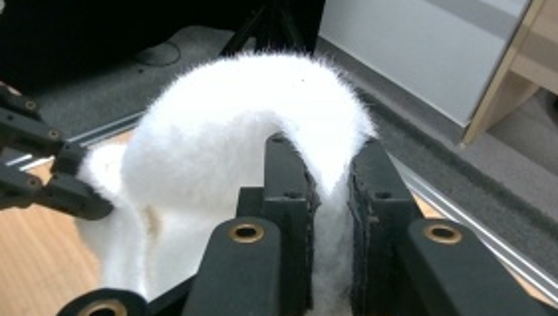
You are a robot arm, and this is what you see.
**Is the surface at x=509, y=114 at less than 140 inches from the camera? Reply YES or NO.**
YES

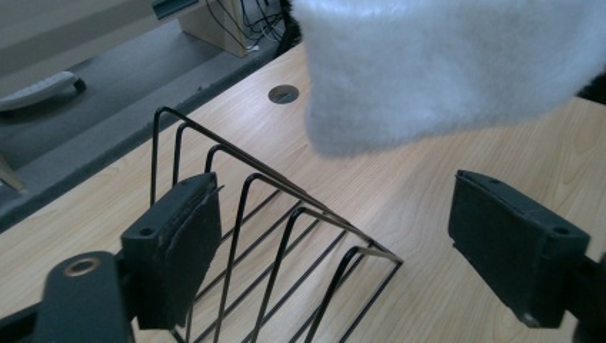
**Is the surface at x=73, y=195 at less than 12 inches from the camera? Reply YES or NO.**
NO

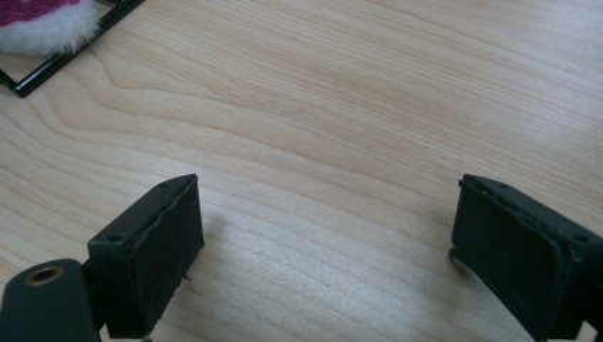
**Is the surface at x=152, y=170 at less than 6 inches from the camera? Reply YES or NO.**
YES

